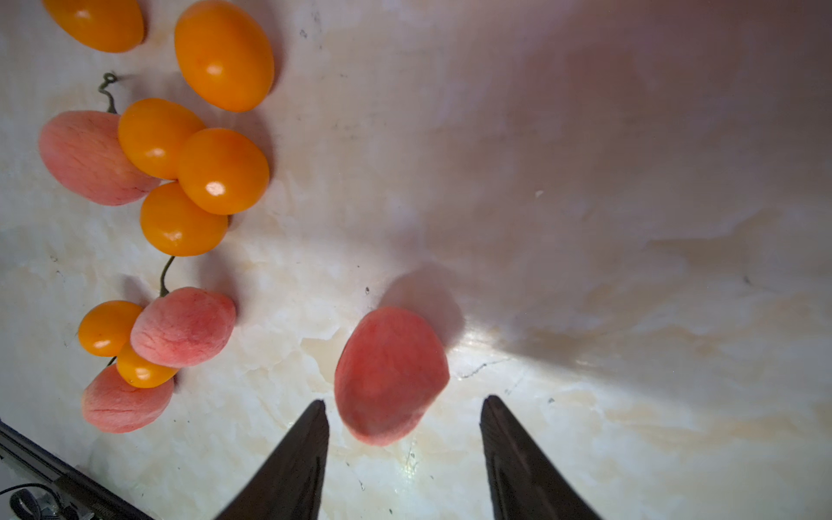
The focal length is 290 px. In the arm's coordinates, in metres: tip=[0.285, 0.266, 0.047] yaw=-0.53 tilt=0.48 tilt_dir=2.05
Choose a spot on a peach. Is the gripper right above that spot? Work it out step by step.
Peach: pixel (391, 371)
Going straight down, the gripper lands at: (401, 414)
Gap right in the picture ≈ -0.004 m
Gap up in the picture ≈ 0.013 m
Picture right, in the arm's axes = (cos(yaw), sin(yaw)) = (cos(-0.53), sin(-0.53)) = (0.863, -0.506)
Picture up, in the arm's axes = (-sin(yaw), cos(yaw)) = (0.506, 0.863)
Move = gap right · picture right + gap up · picture up = -0.004 · (0.863, -0.506) + 0.013 · (0.506, 0.863) = (0.003, 0.013) m
Goal = tip + move = (0.285, 0.266) + (0.003, 0.013) = (0.288, 0.279) m
Length of the move = √(0.003² + 0.013²) = 0.013 m
Lined up (within 0.02 m)? 0.013 < 0.02, so yes
